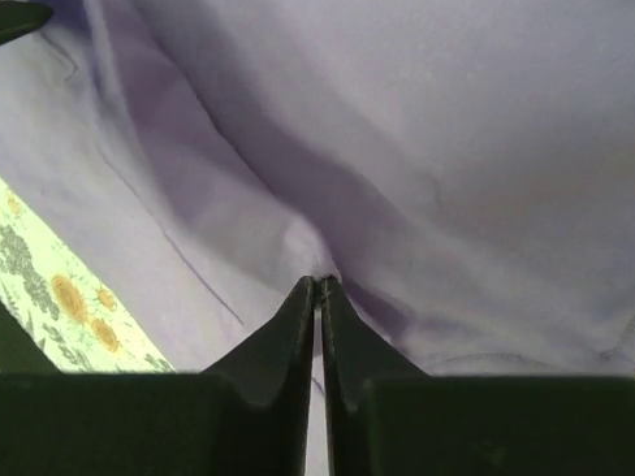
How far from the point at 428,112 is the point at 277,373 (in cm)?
11.0

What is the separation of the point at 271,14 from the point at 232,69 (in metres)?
0.030

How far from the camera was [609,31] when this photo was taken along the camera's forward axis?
0.408 feet

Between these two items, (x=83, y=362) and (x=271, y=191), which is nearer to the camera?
(x=271, y=191)

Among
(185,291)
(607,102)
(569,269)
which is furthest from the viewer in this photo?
(185,291)

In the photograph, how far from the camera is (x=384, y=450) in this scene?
32 mm

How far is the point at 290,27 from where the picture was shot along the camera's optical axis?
0.177m

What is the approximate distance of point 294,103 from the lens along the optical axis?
18.9cm

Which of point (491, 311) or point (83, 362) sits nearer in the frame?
point (491, 311)

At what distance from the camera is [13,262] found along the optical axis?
41.1cm

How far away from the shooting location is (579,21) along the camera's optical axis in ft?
0.417

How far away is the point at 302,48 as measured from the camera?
0.582 feet

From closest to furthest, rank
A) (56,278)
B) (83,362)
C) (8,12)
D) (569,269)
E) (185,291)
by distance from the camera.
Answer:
1. (569,269)
2. (8,12)
3. (185,291)
4. (56,278)
5. (83,362)

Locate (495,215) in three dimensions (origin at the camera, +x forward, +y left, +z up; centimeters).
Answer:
(16.3, -5.7, 0.7)

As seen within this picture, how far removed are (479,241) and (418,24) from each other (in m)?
0.072

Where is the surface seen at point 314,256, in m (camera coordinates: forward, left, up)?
(0.196, 0.001, -0.007)

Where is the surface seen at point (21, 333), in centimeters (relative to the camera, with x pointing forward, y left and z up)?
(47.0, 27.1, -8.8)

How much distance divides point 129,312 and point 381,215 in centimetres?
19.7

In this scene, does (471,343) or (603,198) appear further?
(471,343)

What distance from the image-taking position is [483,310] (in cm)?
17.6

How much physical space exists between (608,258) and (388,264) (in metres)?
0.074

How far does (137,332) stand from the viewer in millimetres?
337
